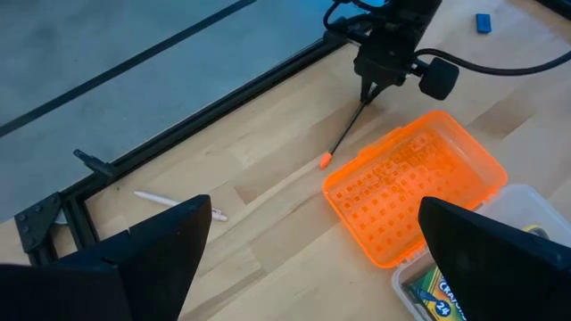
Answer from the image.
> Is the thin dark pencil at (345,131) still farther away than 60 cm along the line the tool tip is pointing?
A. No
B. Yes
A
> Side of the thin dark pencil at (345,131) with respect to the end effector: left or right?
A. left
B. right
B
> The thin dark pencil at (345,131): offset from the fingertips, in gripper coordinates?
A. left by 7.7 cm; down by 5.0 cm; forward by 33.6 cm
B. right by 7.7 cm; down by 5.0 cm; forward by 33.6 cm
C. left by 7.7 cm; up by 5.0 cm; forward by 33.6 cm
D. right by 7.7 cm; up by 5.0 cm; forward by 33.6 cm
B
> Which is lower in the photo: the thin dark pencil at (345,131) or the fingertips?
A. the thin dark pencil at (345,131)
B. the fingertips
B
